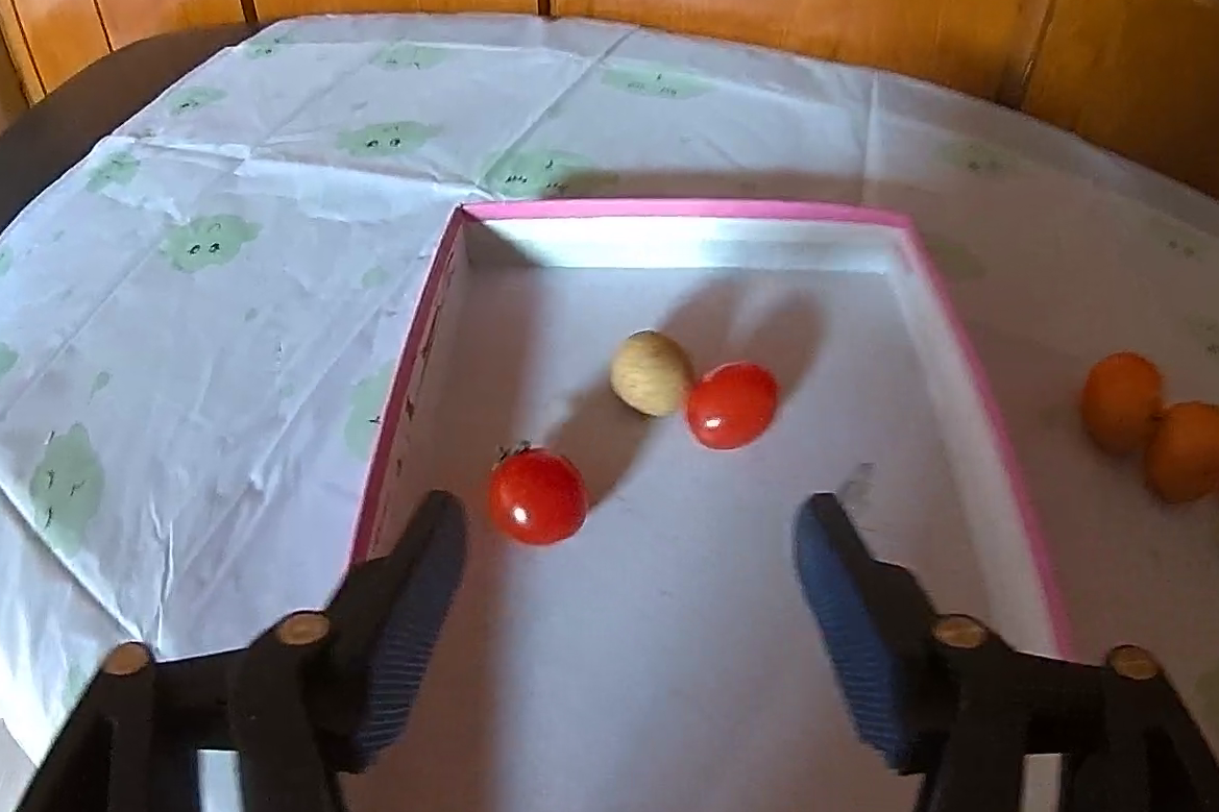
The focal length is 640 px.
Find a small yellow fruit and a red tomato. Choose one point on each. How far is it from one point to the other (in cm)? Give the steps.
Small yellow fruit: pixel (650, 374), depth: about 20.0 cm
Red tomato: pixel (536, 495), depth: about 16.9 cm
Gap in the image plane: about 4.4 cm
Depth gap = 20.0 - 16.9 = 3.1 cm
Total distance = sqrt(gap in the image plane^2 + depth gap^2) = sqrt(4.4^2 + 3.1^2) = 5.4 cm
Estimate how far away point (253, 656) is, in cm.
6.2
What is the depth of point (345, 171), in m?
0.320
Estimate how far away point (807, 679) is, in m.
0.154
